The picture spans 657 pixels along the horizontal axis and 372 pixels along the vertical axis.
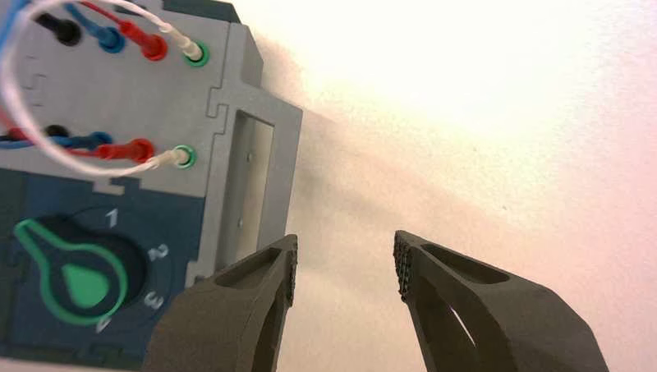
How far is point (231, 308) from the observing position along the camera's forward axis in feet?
0.253

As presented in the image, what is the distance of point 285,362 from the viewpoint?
0.988 feet

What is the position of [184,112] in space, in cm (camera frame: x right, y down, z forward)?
(-8.1, -4.1, 19.6)

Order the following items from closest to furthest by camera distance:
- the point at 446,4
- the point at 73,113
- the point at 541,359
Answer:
the point at 541,359, the point at 73,113, the point at 446,4

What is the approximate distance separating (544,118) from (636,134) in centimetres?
8.7

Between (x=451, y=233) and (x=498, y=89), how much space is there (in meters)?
0.129

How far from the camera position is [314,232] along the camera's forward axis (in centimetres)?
29.5

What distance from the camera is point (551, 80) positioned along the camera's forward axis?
11.75 inches

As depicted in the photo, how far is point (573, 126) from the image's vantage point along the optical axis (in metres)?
0.303

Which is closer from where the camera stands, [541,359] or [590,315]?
[541,359]

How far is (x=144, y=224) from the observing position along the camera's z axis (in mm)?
199

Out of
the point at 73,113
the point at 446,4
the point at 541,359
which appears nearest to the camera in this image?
the point at 541,359

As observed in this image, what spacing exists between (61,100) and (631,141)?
17.02 inches

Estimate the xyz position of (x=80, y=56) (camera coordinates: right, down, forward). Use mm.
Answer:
(-138, -72, 191)

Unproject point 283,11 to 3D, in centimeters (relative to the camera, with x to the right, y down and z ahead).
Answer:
(-3.6, -14.2, 28.0)

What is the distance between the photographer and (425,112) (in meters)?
0.293

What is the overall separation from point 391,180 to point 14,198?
0.824ft

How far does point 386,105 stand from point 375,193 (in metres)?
0.074

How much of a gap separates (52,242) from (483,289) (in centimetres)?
20.0

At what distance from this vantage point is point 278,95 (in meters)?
0.285

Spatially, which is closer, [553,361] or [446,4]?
[553,361]

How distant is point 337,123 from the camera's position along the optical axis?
0.289m
